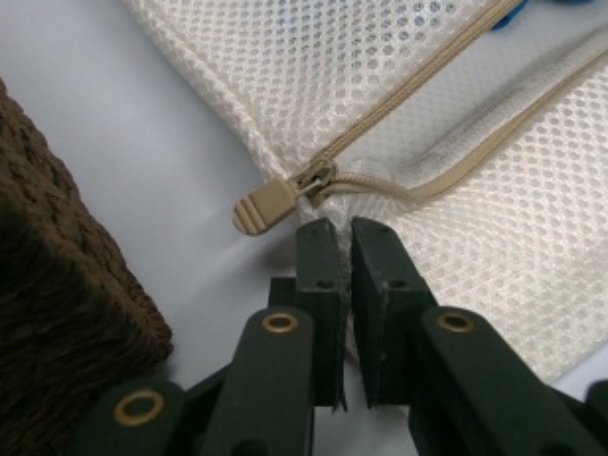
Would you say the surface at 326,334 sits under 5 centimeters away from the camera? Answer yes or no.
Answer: No.
